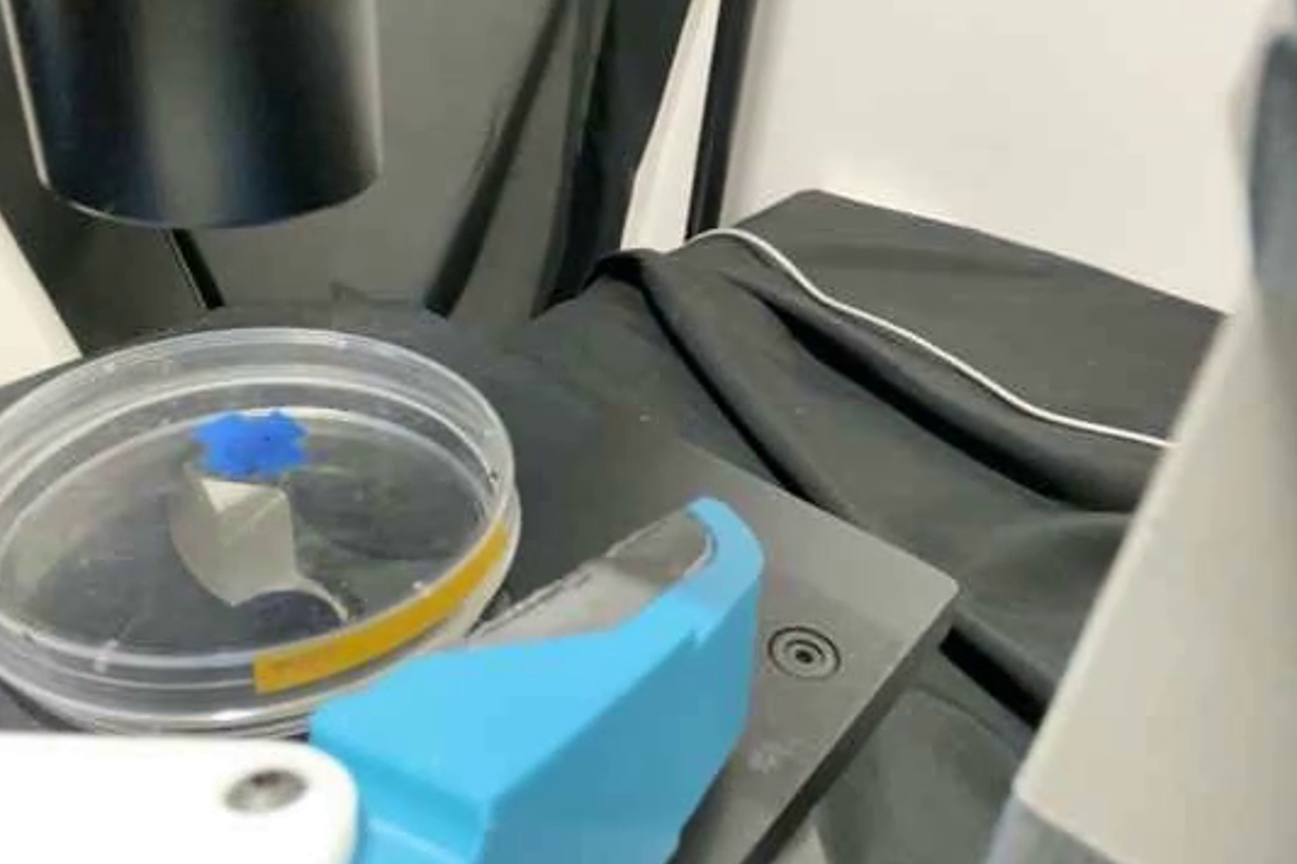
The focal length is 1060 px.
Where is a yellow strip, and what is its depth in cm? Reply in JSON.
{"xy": [339, 653], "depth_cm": 16.0}
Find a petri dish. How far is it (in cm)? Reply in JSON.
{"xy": [79, 597], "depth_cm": 17.5}
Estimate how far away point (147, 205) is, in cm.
13.3
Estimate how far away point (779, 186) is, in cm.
97.3
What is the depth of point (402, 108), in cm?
84.6
